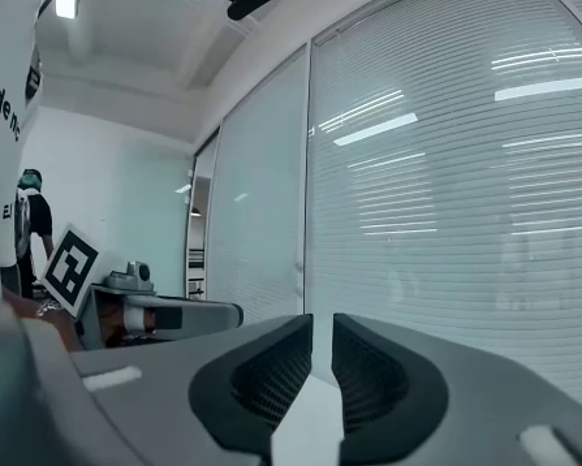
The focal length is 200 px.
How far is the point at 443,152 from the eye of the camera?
0.531 meters

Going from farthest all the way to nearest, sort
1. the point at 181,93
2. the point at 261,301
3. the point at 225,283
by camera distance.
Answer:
the point at 181,93, the point at 225,283, the point at 261,301

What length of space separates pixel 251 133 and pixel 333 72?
0.882 metres

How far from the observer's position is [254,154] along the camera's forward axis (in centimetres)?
152.4

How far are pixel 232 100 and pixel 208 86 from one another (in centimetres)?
211.1

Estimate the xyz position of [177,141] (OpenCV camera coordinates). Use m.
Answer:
(-2.066, -1.580, 3.164)

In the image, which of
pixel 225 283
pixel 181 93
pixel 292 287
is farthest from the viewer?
pixel 181 93

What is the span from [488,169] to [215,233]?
2132 millimetres

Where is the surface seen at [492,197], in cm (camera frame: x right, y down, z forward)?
(61.6, -10.5, 40.8)

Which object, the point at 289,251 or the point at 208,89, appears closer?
the point at 289,251

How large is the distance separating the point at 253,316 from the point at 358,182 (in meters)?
1.151

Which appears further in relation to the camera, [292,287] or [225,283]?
[225,283]

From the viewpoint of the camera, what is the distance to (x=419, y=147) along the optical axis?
59.8 cm

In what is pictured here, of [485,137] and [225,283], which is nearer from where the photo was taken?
[485,137]

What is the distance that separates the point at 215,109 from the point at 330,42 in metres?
2.230

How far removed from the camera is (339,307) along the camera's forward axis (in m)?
0.850

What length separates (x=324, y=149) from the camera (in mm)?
969

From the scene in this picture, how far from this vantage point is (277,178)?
1249 mm

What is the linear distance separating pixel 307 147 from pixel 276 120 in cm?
48.7

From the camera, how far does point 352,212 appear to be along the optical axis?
0.829m

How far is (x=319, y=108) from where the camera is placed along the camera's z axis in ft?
3.334

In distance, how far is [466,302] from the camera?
459 mm

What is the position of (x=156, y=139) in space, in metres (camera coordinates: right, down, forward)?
(-2.391, -1.555, 2.995)
